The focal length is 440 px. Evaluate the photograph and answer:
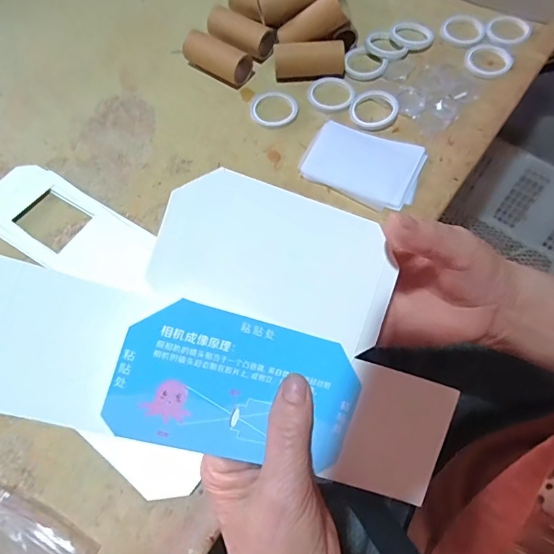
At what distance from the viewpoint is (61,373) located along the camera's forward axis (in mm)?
213

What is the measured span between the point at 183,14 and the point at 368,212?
0.34 metres

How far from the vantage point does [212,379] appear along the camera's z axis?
223mm

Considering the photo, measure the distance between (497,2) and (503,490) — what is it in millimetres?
572

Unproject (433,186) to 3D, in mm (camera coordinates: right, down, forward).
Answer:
(145, -84, 406)

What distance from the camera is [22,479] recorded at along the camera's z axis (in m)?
0.31

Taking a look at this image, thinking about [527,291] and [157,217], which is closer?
[527,291]

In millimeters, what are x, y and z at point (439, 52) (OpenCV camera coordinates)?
(177, -244, 479)

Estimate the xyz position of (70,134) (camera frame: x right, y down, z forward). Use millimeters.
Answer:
(-210, -146, 449)

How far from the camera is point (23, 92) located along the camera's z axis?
47.4cm

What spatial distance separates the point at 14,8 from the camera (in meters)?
0.54

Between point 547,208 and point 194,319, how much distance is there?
3.290ft

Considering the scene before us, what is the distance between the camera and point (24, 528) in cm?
27.7

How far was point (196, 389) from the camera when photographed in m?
0.22

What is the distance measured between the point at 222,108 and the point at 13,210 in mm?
225

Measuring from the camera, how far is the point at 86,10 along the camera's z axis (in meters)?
0.54

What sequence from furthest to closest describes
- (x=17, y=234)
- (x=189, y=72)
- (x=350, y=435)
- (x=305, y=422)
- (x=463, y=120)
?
1. (x=189, y=72)
2. (x=463, y=120)
3. (x=17, y=234)
4. (x=350, y=435)
5. (x=305, y=422)

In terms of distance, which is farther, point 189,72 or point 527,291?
point 189,72

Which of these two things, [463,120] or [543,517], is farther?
[463,120]

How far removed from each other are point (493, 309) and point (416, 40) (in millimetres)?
365

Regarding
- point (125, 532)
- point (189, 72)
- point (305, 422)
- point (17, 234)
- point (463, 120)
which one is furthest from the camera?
point (189, 72)

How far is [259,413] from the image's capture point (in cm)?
23.4

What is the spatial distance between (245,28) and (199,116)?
0.381 feet
